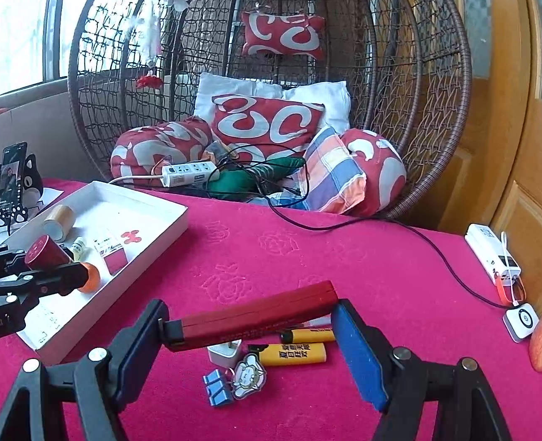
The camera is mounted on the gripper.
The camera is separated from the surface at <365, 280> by 335 mm.
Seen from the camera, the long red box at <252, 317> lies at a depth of 99 mm.
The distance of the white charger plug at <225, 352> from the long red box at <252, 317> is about 136 mm.
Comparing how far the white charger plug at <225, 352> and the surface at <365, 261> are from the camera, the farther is the surface at <365, 261>.
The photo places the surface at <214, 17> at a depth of 738 mm.
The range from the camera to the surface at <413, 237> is 430 mm.
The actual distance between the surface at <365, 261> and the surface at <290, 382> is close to 219 mm.
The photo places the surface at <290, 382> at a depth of 210 mm.
